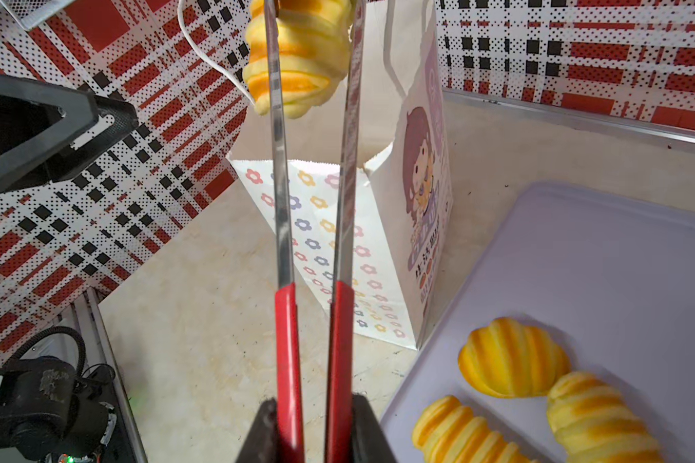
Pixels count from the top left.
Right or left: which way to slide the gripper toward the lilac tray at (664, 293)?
right
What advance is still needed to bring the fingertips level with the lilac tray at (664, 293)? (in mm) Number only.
206
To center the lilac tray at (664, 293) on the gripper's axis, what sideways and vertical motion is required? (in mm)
right by 342, down by 114
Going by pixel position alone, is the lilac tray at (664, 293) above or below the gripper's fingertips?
above
